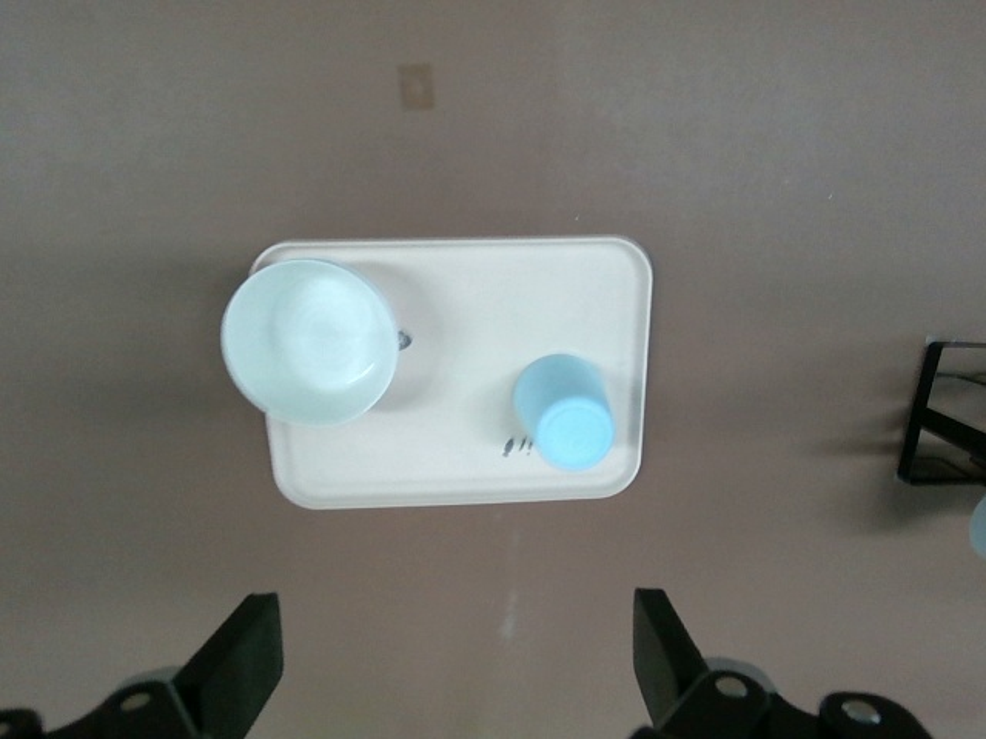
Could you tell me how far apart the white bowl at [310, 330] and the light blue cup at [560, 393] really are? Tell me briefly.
About 0.19 metres apart.
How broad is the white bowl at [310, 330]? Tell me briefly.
About 0.12 metres.
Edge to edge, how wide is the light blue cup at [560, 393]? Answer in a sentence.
That'd be about 0.06 metres.
